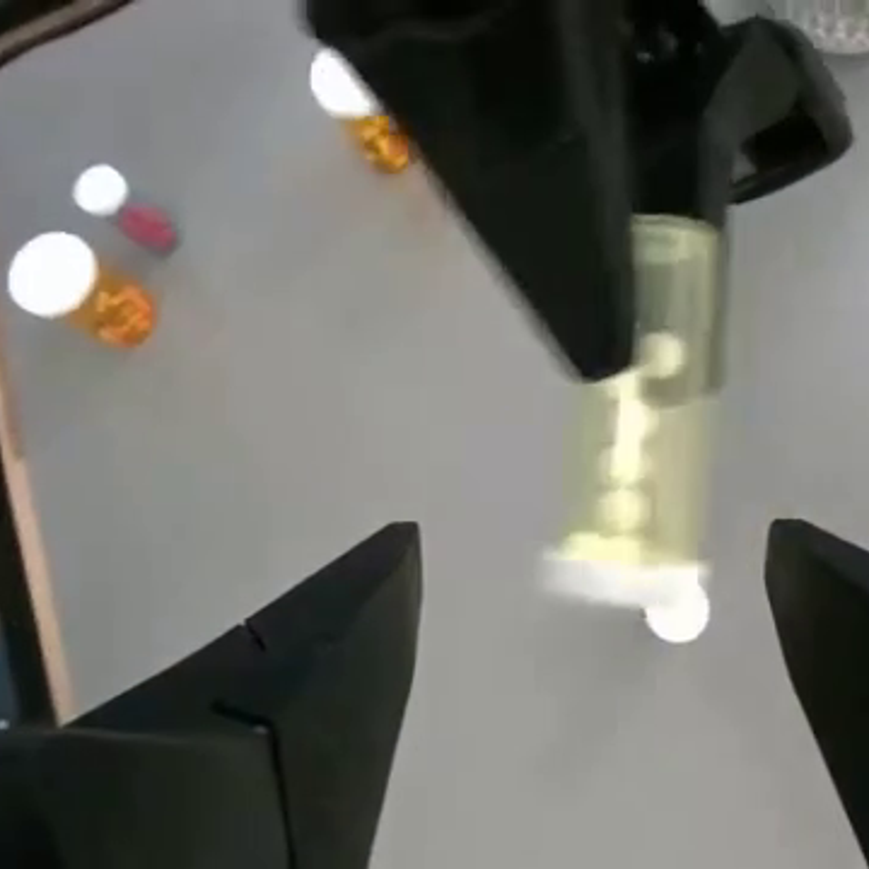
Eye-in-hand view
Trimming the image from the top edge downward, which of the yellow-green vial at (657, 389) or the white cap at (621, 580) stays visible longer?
the white cap
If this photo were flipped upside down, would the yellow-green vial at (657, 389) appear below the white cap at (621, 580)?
yes
